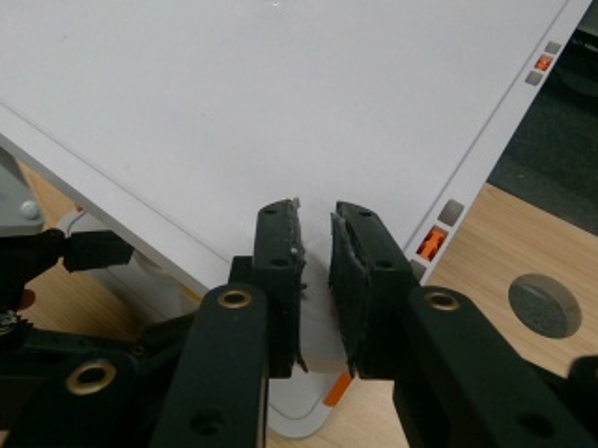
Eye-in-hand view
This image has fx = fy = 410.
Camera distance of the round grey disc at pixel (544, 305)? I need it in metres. 0.300 metres
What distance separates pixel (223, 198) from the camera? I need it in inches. 5.0 inches
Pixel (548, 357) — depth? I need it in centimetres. 27.7 centimetres
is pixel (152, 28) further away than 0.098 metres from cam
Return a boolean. true
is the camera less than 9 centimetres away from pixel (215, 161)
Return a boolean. false
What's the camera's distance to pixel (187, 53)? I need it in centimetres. 16.9 centimetres
